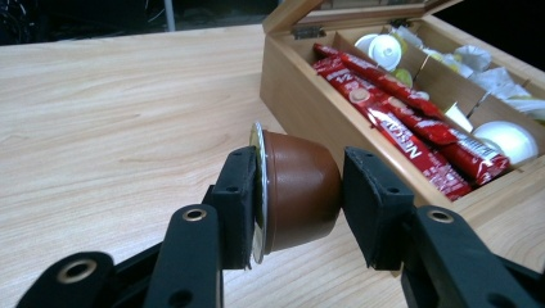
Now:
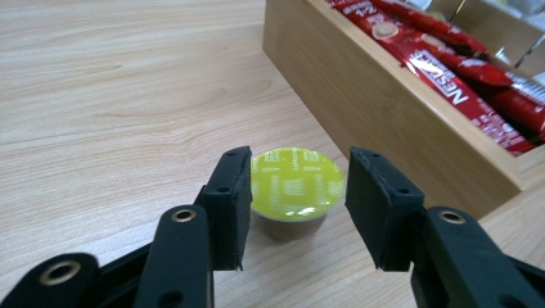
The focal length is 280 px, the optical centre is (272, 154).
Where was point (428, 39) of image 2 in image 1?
[393, 101]
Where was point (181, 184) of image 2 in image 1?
hidden
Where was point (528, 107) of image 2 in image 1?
[468, 158]
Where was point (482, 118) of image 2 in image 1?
[431, 170]
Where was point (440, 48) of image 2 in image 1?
[402, 109]
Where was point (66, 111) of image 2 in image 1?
[95, 157]
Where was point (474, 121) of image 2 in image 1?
[425, 172]
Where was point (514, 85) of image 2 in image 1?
[457, 141]
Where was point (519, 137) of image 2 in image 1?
[459, 184]
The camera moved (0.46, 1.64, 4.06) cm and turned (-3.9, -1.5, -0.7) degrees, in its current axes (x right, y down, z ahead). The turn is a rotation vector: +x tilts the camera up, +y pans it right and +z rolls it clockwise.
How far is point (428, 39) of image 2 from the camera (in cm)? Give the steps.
In image 1: (393, 101)
Lens distortion: small
Corrected for the turn = (393, 101) rotated by (3.9, 1.5, 0.7) degrees = (405, 82)
Disparity in y = 82 − 39 = 43 px
Pixels from centre = 82 − 154 = -72 px
Depth = (focal length × move down − pixels from centre × move ahead) / disparity = (280 × 1.64 − (-72) × 4.06) / 43 = (459.2 − (-292.32)) / 43 = 751.52 / 43 = 17.5 cm
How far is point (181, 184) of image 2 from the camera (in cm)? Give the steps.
In image 1: hidden, so can't triangulate
Estimated depth ≈ 17.7 cm
